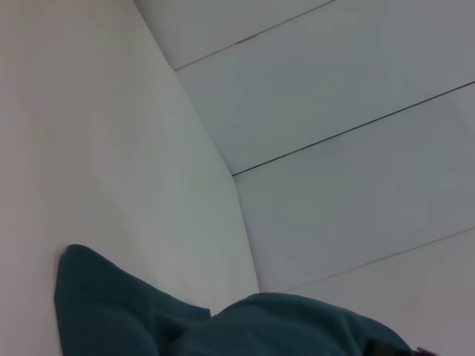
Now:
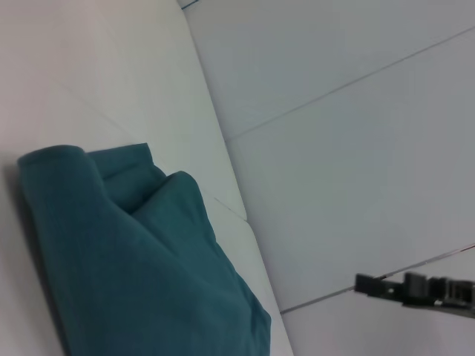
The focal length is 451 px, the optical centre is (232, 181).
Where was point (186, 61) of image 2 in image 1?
[234, 222]
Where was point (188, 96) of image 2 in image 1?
[234, 254]
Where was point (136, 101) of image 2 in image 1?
[197, 258]
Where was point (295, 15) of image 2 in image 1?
[334, 192]
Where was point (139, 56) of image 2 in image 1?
[200, 218]
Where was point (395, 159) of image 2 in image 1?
[433, 339]
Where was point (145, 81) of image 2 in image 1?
[203, 240]
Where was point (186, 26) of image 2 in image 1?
[235, 191]
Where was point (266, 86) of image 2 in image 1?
[304, 251]
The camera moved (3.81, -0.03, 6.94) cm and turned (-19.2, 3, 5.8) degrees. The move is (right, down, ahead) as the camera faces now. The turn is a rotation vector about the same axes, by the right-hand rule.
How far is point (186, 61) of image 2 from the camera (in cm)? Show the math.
Match in image 1: (234, 222)
Lens distortion: small
With the camera's turn undone = (234, 222) rotated by (19.2, -3, -5.8) degrees = (206, 70)
Shift in x = 206 − 186 = 20 px
Pixels from centre = 206 − 232 = -26 px
Depth = (focal length × move right − pixels from centre × move ahead) ÷ shift = (451 × 3.81 − (-26) × 6.94) ÷ 20 = (1718.31 − (-180.44)) ÷ 20 = 1898.75 ÷ 20 = 94.9 cm
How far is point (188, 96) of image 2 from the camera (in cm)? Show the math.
Match in image 1: (234, 254)
Lens distortion: small
With the camera's turn undone = (234, 254) rotated by (19.2, -3, -5.8) degrees = (210, 102)
Shift in x = 210 − 188 = 22 px
Pixels from centre = 210 − 232 = -22 px
Depth = (focal length × move right − pixels from centre × move ahead) ÷ shift = (451 × 3.81 − (-22) × 6.94) ÷ 22 = (1718.31 − (-152.68)) ÷ 22 = 1870.99 ÷ 22 = 85.0 cm
